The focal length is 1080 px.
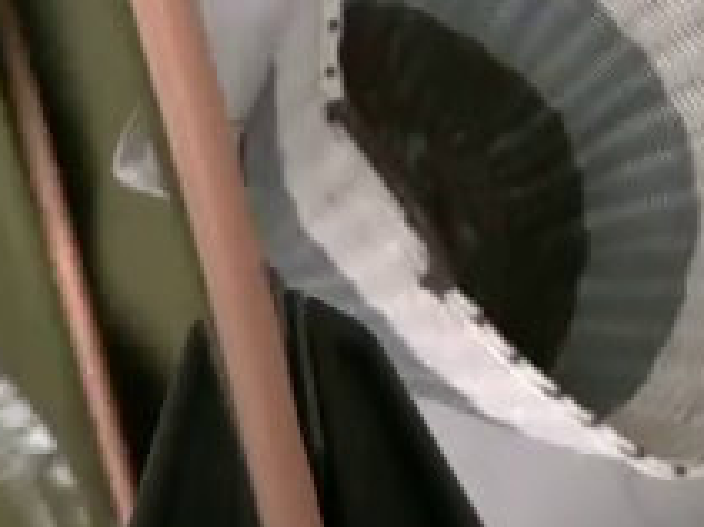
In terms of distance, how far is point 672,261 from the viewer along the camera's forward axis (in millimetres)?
970

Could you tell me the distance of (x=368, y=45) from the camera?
109.7 centimetres

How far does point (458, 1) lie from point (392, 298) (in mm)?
367

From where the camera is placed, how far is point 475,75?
43.83 inches

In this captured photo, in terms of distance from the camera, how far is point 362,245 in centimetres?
78.3

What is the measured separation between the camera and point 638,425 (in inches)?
34.66

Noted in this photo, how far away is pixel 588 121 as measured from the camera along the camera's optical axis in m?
1.053

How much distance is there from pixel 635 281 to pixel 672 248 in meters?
0.047

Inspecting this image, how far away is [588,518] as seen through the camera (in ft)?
4.103

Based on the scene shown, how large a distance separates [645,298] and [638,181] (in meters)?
0.105

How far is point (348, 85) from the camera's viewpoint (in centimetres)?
110.3

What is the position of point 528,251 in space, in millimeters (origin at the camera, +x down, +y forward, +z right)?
(-10, 1142, 173)

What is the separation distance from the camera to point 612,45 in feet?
3.183

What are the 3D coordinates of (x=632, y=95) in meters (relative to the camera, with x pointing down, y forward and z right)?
(-0.142, 0.989, 0.234)

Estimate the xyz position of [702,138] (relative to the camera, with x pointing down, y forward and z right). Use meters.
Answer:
(-0.099, 0.938, 0.277)
